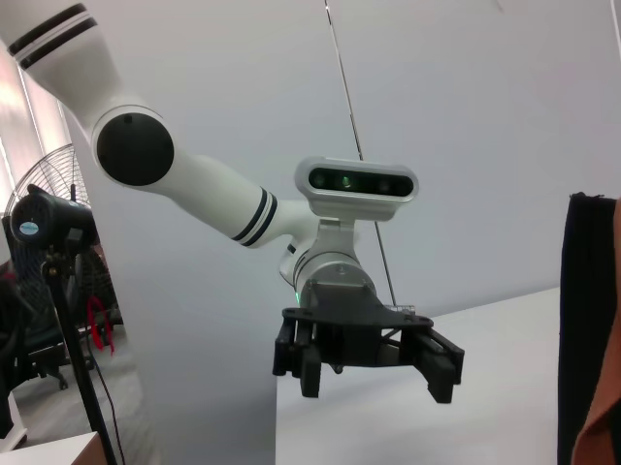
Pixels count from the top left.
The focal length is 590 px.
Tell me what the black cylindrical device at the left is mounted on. The black cylindrical device is mounted on a black tripod.
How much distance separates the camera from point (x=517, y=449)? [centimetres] Approximately 48.3 centimetres.
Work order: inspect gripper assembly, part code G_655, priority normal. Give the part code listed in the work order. The part code listed is G_655.
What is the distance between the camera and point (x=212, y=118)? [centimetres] Roughly 85.6 centimetres from the viewpoint.
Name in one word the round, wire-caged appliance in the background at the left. Fan
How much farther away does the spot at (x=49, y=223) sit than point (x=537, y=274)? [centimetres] 66.0 centimetres behind.
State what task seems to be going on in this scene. No clear task is under way; a robot arm is holding its empty gripper above a white surface.
